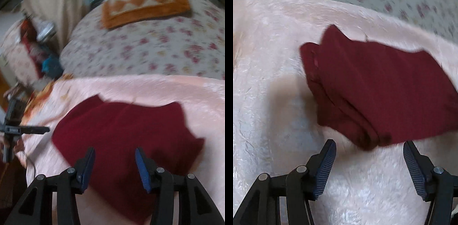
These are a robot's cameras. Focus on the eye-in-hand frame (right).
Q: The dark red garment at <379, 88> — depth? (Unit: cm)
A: 20.6 cm.
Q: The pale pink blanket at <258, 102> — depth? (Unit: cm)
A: 16.7 cm.
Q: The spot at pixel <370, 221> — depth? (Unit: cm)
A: 13.0 cm.
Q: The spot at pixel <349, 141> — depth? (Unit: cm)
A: 17.3 cm.
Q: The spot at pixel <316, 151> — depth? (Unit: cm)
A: 15.2 cm.
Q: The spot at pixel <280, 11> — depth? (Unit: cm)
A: 22.2 cm.
